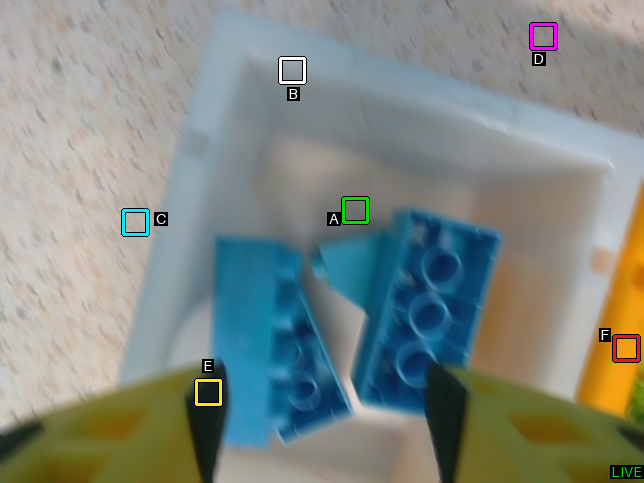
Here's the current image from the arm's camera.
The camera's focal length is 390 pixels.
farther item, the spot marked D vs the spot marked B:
the spot marked D
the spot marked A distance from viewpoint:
0.177 m
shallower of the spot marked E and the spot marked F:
the spot marked E
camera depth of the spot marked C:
0.174 m
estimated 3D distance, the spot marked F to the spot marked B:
0.117 m
